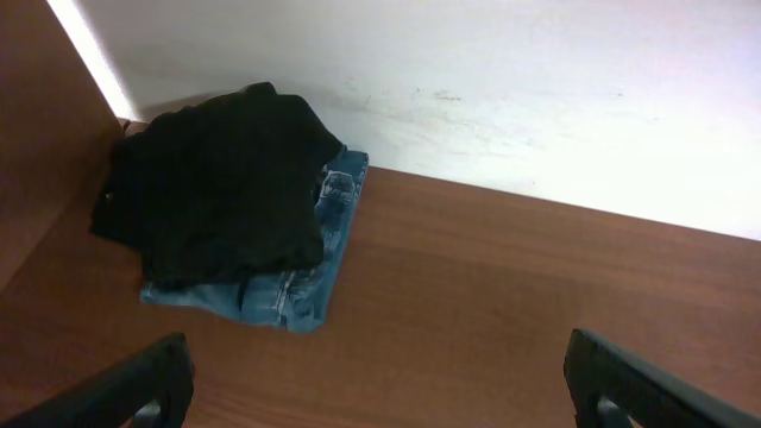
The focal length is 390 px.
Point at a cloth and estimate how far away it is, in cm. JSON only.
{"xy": [281, 299], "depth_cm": 46.0}
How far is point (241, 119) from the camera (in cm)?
44.8
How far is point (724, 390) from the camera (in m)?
0.522
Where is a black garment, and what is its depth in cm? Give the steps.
Location: (205, 203)
Opposite edges: (213, 99), (219, 280)
Size in the image = sqrt((219 - 213)**2 + (280 - 99)**2) = 181 px
Real size ~ 22.0 cm
Distance from the camera = focal length * real size / size in the image = 390 * 22.0 / 181 = 47.4 cm
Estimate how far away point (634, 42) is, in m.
0.437
